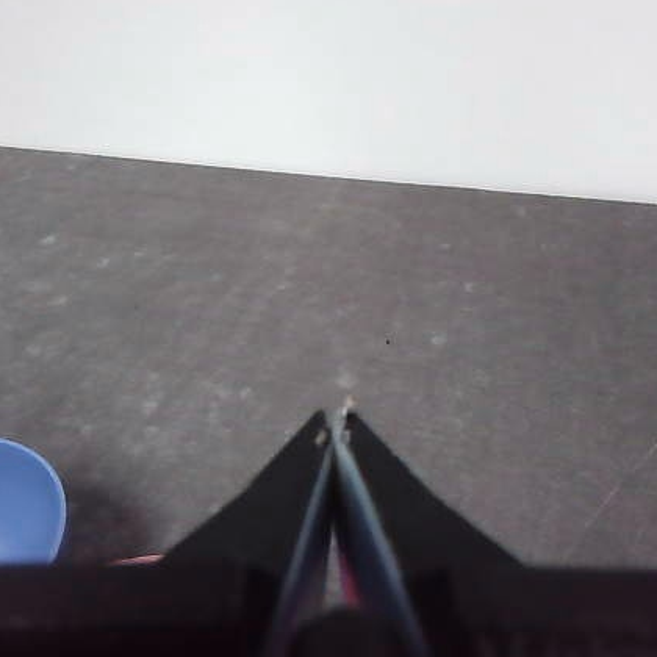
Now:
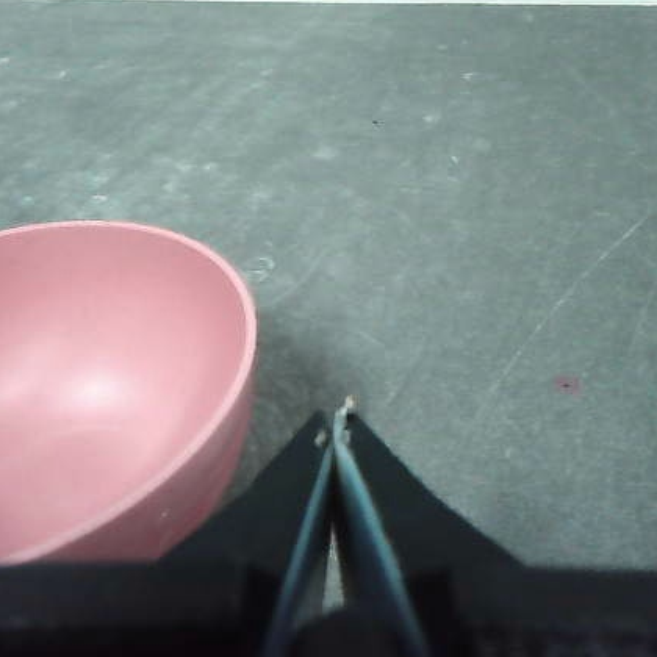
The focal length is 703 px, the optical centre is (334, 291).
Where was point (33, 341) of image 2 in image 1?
hidden
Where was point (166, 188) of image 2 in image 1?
[209, 419]
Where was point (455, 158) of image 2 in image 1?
[460, 395]
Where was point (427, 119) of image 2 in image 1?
[434, 342]
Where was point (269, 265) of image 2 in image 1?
hidden
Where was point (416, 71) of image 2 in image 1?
[423, 276]
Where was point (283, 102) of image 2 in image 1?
[307, 311]
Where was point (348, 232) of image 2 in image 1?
hidden
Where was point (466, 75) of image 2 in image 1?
[467, 286]
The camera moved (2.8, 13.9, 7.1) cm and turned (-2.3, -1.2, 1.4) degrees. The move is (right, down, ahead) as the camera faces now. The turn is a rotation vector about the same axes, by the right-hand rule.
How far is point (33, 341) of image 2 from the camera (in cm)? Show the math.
Same point in image 1: hidden, so can't triangulate
Depth by eye ≈ 27.7 cm
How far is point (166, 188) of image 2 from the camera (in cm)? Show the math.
Same point in image 1: (209, 419)
Lens distortion: small
Corrected for the turn = (209, 419) rotated by (2.3, 1.2, -1.4) degrees = (228, 392)
Shift in y = 392 - 188 = 204 px
Pixels from centre = 392 - 291 = 101 px
Depth = (focal length · move down - pixels from centre · move ahead) / shift = (703 · 13.9 - 101 · 7.1) / 204 = (9771.7 - 717.1) / 204 = 9054.6 / 204 = 44.4 cm
